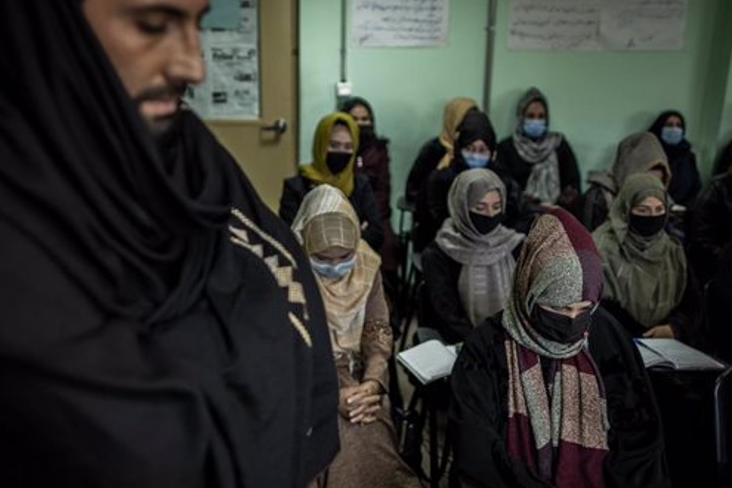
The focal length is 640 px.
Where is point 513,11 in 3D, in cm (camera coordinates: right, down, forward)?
(96, -152, 426)

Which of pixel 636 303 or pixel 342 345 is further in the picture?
pixel 636 303

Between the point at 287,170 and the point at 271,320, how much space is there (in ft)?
12.3

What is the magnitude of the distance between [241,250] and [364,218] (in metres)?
2.83

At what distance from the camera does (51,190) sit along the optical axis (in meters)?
0.55

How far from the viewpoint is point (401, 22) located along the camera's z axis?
4.18 m

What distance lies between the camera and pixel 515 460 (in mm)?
1522

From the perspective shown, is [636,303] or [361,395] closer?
[361,395]

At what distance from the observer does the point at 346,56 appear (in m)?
4.17

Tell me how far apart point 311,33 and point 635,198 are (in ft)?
7.67

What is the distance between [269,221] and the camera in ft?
2.80

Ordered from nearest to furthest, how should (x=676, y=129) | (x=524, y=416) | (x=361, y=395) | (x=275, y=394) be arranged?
(x=275, y=394) < (x=524, y=416) < (x=361, y=395) < (x=676, y=129)

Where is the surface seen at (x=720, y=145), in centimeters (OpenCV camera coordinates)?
(240, -66, 444)

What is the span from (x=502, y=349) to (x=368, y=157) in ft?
8.47

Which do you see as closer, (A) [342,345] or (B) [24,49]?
(B) [24,49]

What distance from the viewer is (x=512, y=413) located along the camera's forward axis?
1.65m

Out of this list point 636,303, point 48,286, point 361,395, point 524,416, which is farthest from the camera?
point 636,303

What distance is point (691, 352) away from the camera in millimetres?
2069

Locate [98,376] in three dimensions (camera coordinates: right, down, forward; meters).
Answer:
(-0.24, 0.12, 0.56)

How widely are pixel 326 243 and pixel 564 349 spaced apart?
2.60 ft

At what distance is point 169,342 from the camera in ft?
2.05

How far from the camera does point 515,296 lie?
1719 millimetres

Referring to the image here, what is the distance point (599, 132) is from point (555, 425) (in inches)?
132
